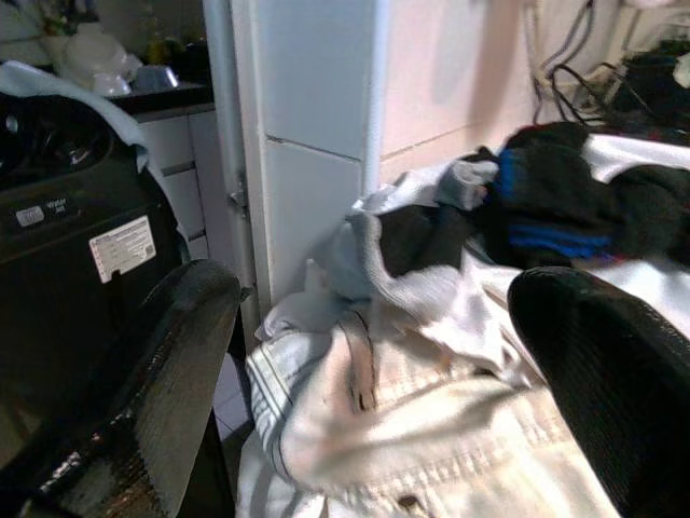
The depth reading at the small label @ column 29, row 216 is 36.8 centimetres.
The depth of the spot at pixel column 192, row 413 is 7.6 centimetres.
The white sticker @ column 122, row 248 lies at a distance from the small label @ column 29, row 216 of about 8.8 centimetres.
